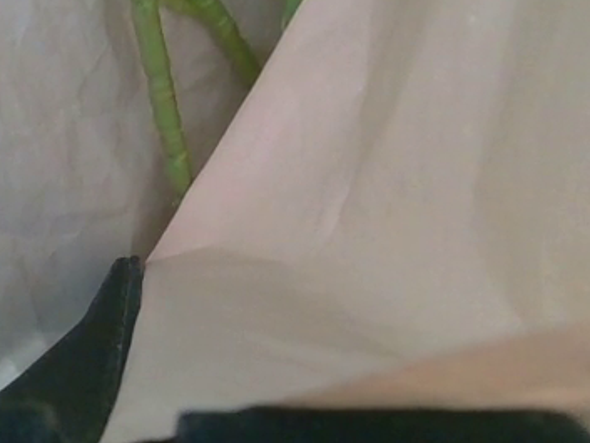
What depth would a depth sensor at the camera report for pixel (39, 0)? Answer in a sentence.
Measured from the camera, pixel (39, 0) is 11.6 centimeters away.

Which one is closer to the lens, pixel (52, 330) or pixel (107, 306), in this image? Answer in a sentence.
Comparing pixel (52, 330) and pixel (107, 306), the smaller distance from the camera belongs to pixel (107, 306).

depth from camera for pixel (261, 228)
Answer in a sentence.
In camera coordinates, pixel (261, 228) has a depth of 13.3 centimeters.

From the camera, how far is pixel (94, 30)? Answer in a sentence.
Pixel (94, 30) lies at roughly 12.6 centimeters from the camera.

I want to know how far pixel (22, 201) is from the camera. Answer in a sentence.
The distance from the camera to pixel (22, 201) is 12.3 centimeters.

